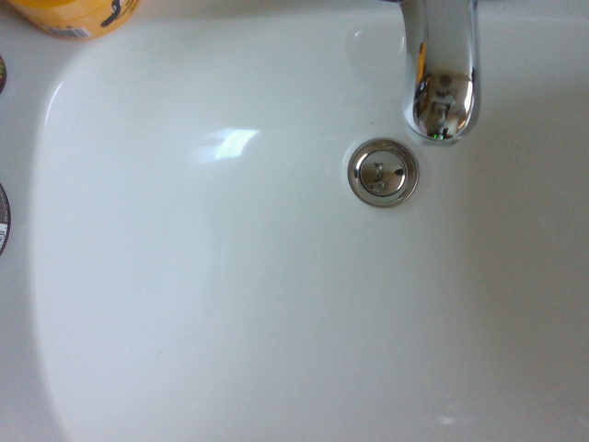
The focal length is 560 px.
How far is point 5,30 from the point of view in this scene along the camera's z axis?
0.311 metres

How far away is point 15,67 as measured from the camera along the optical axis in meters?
0.309

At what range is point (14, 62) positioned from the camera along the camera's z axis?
0.309m

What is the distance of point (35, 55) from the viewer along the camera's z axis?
308 millimetres
